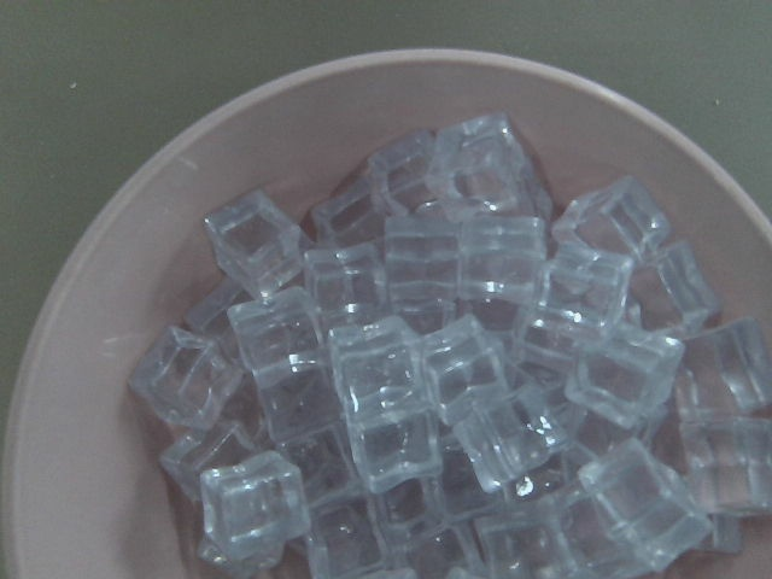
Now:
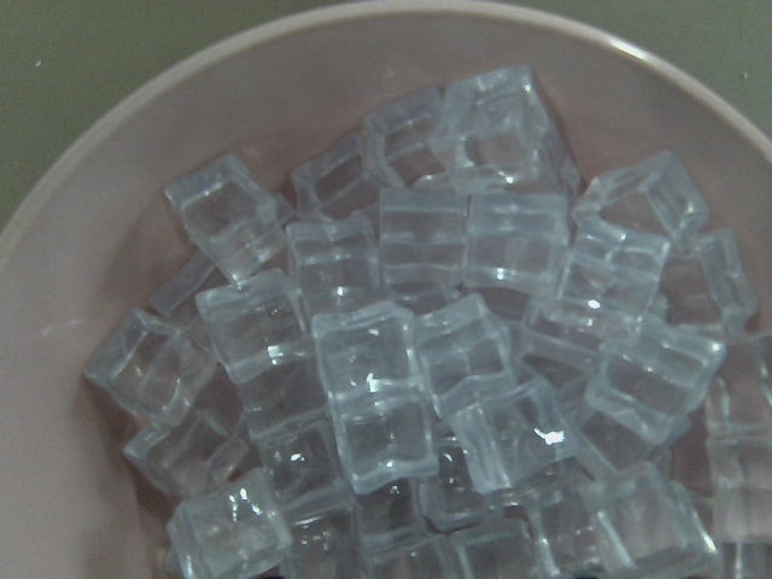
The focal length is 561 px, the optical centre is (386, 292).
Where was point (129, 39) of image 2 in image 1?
[155, 71]
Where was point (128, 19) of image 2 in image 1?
[154, 54]
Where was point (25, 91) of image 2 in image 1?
[60, 118]
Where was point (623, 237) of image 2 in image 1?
[596, 253]
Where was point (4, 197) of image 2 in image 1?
[40, 214]
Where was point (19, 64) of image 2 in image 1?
[55, 94]
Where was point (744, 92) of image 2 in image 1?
[715, 119]
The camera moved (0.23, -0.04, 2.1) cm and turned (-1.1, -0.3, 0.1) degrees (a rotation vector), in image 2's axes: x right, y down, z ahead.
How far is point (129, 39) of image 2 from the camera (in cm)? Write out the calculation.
Match in image 1: (155, 71)
Lens distortion: small
Corrected for the turn = (155, 71) rotated by (1.1, 0.3, -0.1) degrees = (156, 59)
Disparity in x = 156 - 129 = 27 px
Pixels from centre = 156 - 386 = -230 px
Depth = (focal length * move right - pixels from centre * move ahead) / disparity = (561 * 0.23 - (-230) * 2.1) / 27 = (129.03 - (-483)) / 27 = 612.03 / 27 = 22.7 cm
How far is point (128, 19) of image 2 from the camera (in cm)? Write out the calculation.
Match in image 1: (154, 54)
Lens distortion: small
Corrected for the turn = (154, 54) rotated by (1.1, 0.3, -0.1) degrees = (155, 42)
Disparity in x = 155 - 128 = 27 px
Pixels from centre = 155 - 386 = -231 px
Depth = (focal length * move right - pixels from centre * move ahead) / disparity = (561 * 0.23 - (-231) * 2.1) / 27 = (129.03 - (-485.1)) / 27 = 614.13 / 27 = 22.7 cm
